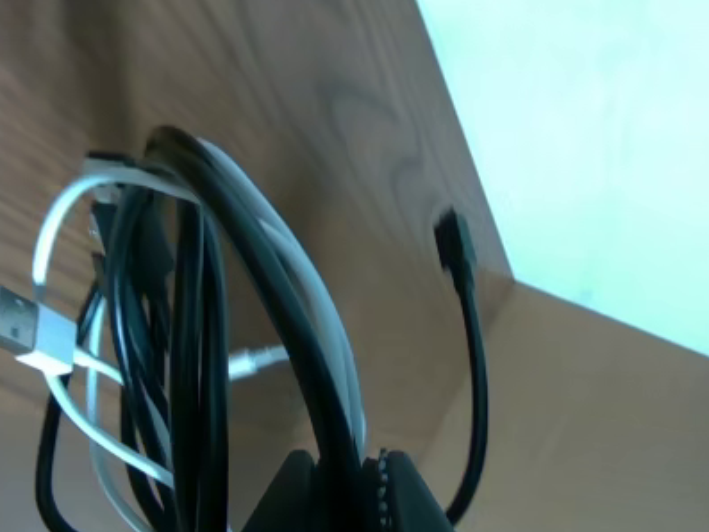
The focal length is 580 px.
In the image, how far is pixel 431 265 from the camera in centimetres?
65.2

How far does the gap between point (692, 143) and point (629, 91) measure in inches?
2.56

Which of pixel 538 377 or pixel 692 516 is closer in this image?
pixel 692 516

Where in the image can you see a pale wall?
(668,118)

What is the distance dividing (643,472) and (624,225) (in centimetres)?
43.0

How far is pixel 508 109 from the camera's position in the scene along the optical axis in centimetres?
50.7

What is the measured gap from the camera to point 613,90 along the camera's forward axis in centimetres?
41.2

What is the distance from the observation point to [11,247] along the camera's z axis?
9.61 inches

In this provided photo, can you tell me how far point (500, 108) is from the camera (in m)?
0.510

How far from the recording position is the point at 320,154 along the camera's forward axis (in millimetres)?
401

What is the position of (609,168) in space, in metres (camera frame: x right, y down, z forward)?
(0.224, -0.085, 0.511)

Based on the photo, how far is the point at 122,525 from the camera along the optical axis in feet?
1.225

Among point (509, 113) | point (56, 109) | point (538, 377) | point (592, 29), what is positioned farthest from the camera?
point (538, 377)

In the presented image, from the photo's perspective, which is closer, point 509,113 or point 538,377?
point 509,113

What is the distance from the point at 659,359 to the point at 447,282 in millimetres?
392

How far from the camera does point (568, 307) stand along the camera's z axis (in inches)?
37.17

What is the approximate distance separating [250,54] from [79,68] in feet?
0.328

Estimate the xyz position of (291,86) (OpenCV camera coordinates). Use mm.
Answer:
(-38, -108, 351)
